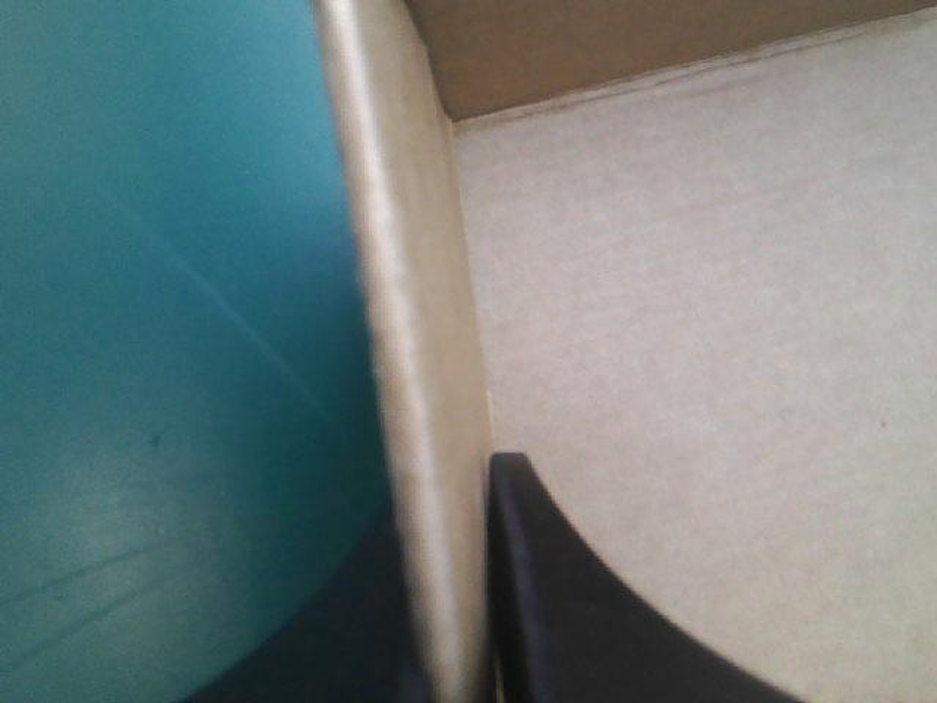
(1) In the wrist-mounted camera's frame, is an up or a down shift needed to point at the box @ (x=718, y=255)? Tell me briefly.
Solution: Up, in its own frame.
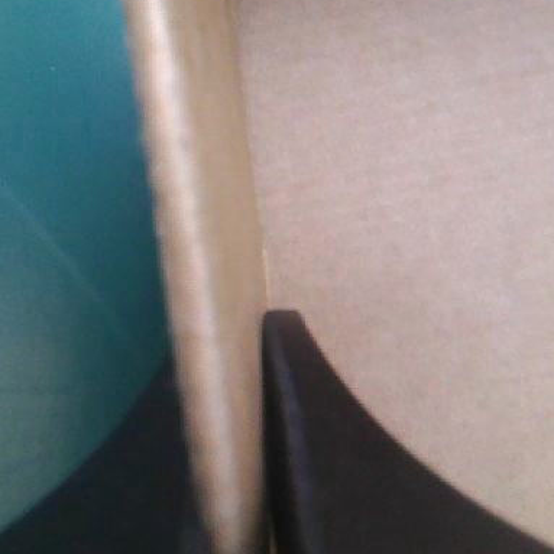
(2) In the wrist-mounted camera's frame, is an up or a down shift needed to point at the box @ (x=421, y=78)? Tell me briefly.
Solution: Up, in its own frame.
